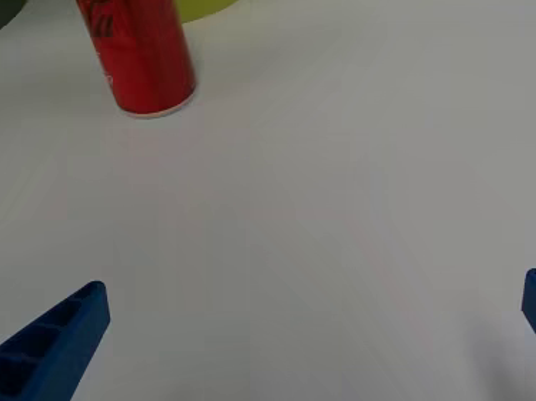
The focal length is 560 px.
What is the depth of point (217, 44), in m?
0.409
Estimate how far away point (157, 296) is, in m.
0.241
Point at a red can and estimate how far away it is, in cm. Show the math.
Position in the image: (130, 19)
Edges: (87, 30), (177, 6)
Size in pixels = √((177 - 87)² + (30 - 6)²) = 93 px
Actual size ≈ 5.1 cm
Distance = focal length × actual size / size in pixels = 560 × 5.1 / 93 = 30.7 cm
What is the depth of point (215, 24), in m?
0.434
